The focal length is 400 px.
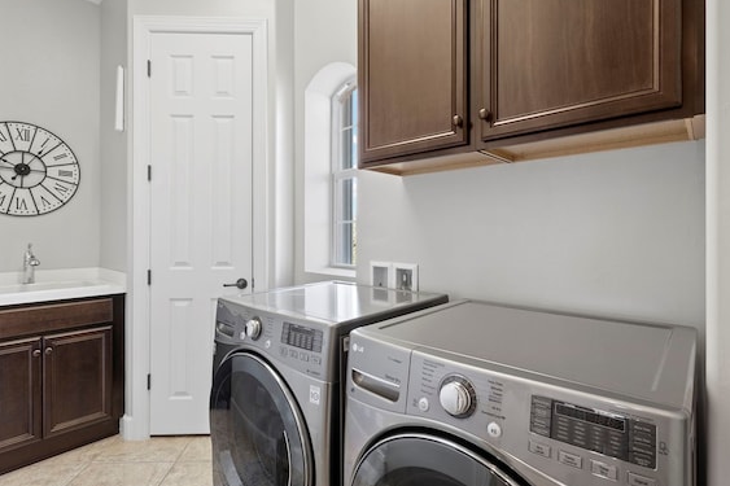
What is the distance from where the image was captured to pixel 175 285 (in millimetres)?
2411

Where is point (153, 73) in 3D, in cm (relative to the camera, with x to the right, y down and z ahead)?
(-130, -104, 238)

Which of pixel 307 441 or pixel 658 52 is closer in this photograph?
pixel 658 52

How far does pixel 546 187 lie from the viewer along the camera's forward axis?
1404 mm

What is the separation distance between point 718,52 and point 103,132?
10.9 feet

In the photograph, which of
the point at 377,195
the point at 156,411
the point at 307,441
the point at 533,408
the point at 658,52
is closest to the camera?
the point at 533,408

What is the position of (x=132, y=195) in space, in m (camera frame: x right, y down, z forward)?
(-1.42, -0.29, 2.37)

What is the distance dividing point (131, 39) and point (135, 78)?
0.81 feet

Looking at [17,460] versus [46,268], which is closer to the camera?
[17,460]

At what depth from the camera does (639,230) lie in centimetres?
123

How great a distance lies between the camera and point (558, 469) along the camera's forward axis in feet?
2.18

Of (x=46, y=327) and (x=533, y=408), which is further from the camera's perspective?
(x=46, y=327)

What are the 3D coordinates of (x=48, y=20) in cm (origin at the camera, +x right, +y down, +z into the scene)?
(-220, -155, 266)

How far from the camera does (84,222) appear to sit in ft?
9.24

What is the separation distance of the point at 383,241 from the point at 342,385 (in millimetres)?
927

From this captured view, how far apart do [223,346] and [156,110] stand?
1.70 meters

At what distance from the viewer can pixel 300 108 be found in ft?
8.36

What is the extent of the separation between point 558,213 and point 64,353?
2632 mm

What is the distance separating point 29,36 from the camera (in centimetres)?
259

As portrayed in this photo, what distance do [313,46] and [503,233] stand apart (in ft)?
5.62

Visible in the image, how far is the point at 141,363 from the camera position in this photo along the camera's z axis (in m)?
2.39

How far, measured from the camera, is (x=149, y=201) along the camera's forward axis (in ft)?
7.83

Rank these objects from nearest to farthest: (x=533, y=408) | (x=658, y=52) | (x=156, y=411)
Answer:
(x=533, y=408)
(x=658, y=52)
(x=156, y=411)
